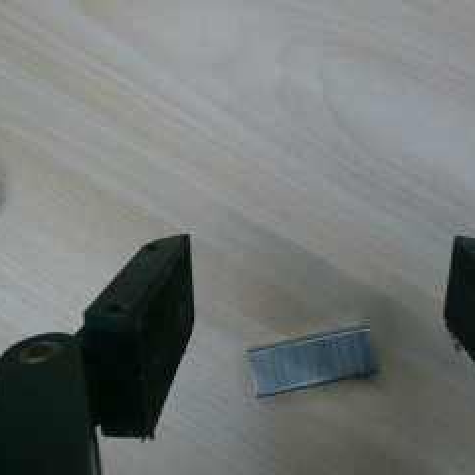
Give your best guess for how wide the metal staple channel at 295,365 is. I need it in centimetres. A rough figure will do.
1

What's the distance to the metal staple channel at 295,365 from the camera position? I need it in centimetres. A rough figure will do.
11

